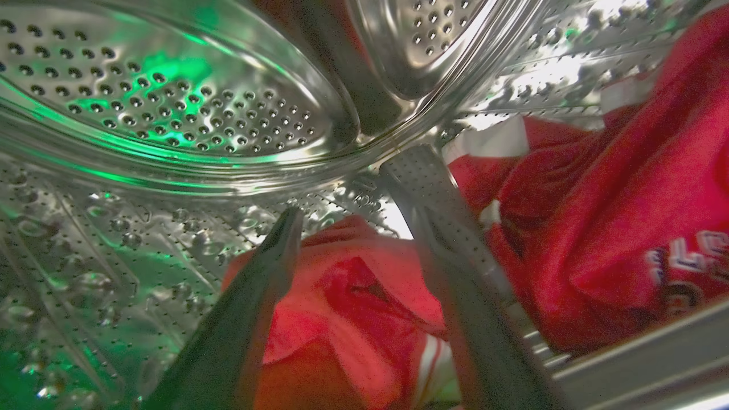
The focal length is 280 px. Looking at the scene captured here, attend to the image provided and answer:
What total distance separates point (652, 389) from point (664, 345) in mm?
18

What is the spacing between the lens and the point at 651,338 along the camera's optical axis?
0.351ft

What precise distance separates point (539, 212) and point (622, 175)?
0.177 feet

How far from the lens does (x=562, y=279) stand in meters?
0.154

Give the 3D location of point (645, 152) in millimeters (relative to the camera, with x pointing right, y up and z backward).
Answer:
(150, 24, -142)

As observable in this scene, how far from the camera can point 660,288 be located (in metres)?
0.119

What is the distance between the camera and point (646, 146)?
14.2 cm

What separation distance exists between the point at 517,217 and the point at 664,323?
0.102 metres

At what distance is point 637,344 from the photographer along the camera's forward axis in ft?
0.358

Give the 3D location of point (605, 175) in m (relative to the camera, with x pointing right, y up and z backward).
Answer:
(0.137, 0.013, -0.154)

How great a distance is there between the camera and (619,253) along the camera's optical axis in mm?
136

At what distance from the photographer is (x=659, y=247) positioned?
0.412ft

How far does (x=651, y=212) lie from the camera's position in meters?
0.128

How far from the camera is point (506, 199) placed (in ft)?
0.692

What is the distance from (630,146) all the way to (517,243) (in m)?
0.085

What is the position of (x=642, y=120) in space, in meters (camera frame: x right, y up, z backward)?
(0.150, 0.042, -0.142)
